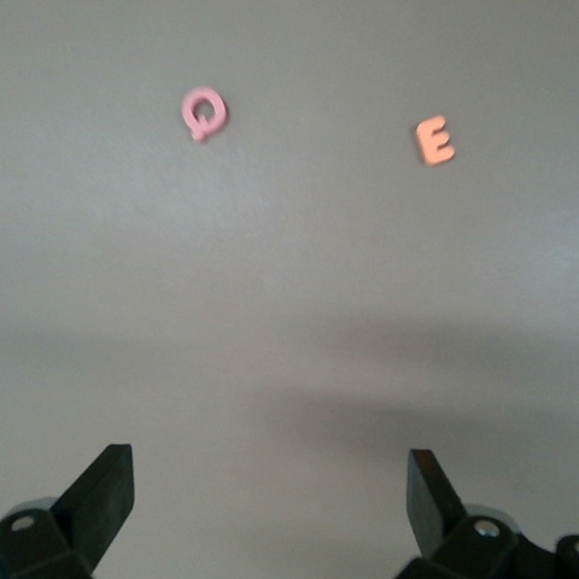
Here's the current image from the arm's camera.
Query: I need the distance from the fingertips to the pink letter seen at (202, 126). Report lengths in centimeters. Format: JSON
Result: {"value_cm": 27.4}
